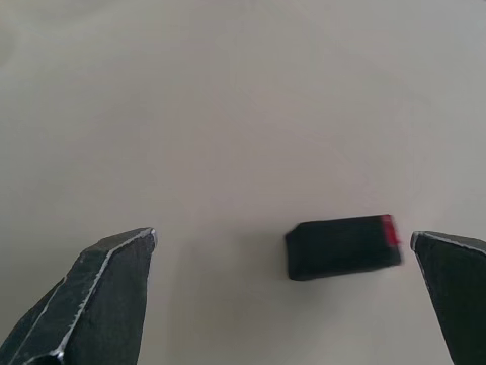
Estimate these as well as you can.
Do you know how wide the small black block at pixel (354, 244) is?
0.6in.

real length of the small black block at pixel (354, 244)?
1.2in.

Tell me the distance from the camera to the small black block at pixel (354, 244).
4.6in.

